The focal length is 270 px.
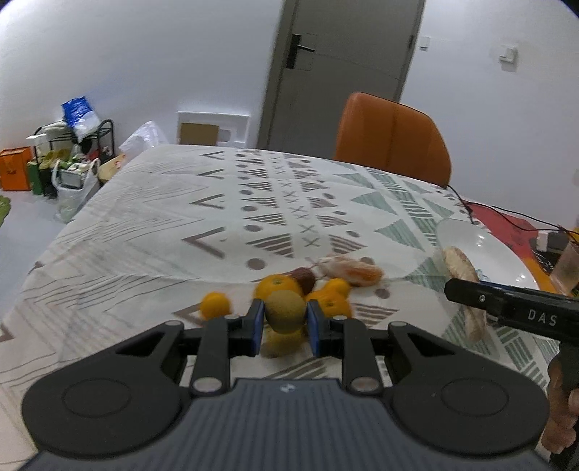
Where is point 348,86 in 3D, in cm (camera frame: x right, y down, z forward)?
(39.1, -99.2, 148.0)

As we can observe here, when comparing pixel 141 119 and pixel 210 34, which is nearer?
pixel 210 34

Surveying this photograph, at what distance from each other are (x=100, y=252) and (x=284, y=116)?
1578mm

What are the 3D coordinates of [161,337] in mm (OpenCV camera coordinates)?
(-45, 34, 84)

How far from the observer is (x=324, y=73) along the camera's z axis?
142.0cm

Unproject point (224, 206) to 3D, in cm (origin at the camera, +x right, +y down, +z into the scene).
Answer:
(-7.7, -4.3, 32.5)

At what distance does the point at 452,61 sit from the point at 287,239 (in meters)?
1.504

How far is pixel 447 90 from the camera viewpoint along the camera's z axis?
43.28 inches

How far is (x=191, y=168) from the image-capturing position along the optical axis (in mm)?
400

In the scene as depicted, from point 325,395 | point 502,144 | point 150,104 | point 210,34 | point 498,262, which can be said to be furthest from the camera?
point 150,104

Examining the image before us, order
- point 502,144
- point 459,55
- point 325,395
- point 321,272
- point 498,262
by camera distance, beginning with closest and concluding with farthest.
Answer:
point 325,395 → point 321,272 → point 498,262 → point 502,144 → point 459,55

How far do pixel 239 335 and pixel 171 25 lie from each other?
5.830 ft

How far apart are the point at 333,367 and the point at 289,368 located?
0.035m

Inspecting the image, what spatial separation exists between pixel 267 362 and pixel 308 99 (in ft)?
5.455

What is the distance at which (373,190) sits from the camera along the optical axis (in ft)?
1.493

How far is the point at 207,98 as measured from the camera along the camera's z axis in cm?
143.1

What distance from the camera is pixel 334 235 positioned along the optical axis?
1.031 ft

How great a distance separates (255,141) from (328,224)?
4.834ft

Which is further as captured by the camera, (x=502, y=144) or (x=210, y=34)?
(x=210, y=34)

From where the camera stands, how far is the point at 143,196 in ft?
1.029

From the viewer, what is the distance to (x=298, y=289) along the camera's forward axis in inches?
8.21

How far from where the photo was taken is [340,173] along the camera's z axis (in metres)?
0.490

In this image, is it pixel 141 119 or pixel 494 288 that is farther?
pixel 141 119
